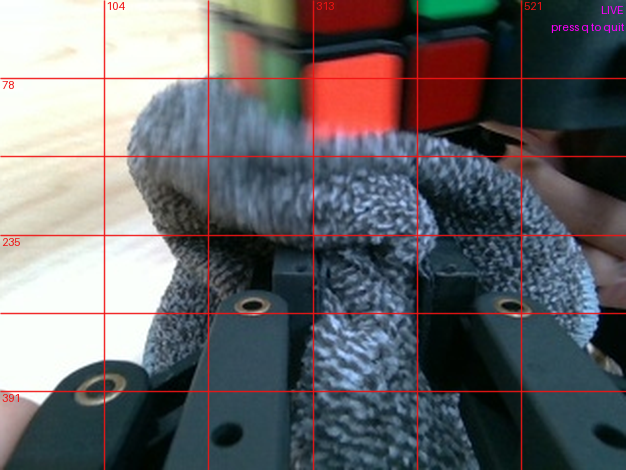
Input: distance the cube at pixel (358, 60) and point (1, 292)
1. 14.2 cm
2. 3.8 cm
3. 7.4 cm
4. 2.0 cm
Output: 1
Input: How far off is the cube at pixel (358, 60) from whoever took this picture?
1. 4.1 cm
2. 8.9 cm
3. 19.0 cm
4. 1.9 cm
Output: 2
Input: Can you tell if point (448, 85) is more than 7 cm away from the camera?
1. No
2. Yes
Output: 2
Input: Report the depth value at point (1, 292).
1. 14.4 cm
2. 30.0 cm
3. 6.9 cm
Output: 1
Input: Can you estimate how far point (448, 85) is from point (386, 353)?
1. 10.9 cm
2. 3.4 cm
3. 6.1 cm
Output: 3
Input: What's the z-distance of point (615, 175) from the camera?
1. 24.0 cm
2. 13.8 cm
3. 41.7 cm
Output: 2
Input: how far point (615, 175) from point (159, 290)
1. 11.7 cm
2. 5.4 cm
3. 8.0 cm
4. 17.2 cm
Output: 4
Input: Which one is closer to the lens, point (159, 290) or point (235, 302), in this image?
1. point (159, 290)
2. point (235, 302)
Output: 2
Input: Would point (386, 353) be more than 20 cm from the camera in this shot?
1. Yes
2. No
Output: 2
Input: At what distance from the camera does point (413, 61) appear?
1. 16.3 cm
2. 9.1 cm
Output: 2
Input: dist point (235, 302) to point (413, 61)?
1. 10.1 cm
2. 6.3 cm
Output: 2
